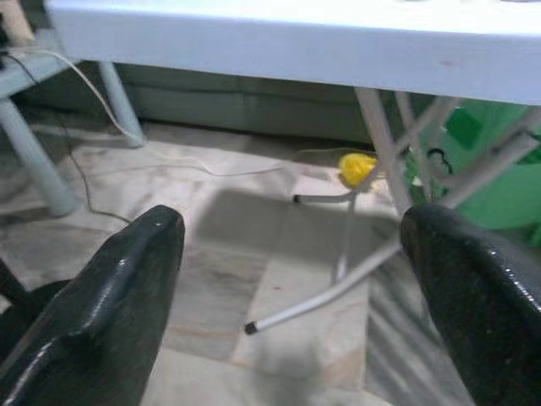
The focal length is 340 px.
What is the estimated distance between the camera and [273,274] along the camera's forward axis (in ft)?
3.147

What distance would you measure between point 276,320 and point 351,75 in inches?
27.49

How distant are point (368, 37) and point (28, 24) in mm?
1274

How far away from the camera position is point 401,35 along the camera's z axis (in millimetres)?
209

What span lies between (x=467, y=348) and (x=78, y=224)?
4.117 ft

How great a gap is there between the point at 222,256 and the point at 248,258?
75 millimetres

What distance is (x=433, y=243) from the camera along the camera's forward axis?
0.272 ft

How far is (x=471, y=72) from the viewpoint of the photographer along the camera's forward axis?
21.4cm

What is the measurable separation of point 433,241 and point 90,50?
301 millimetres

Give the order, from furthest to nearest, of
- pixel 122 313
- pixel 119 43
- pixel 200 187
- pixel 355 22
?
pixel 200 187
pixel 119 43
pixel 355 22
pixel 122 313

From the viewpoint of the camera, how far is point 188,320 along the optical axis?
868 millimetres

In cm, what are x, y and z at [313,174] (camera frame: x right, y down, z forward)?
(16.1, -8.4, 129.3)

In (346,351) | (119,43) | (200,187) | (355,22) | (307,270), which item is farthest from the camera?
(200,187)

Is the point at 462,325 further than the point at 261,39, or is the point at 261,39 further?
the point at 261,39

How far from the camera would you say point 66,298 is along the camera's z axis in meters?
0.061

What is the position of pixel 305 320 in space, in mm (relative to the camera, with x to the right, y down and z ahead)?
(89, 306, 858)

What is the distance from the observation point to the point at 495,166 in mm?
474

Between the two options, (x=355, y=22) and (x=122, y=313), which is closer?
(x=122, y=313)

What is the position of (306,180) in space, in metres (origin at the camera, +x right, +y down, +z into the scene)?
(0.134, -0.061, 1.269)

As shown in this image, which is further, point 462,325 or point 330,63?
point 330,63

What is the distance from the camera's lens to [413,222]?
0.095 metres

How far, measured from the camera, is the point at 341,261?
0.963 m

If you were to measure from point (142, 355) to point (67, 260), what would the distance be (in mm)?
1108
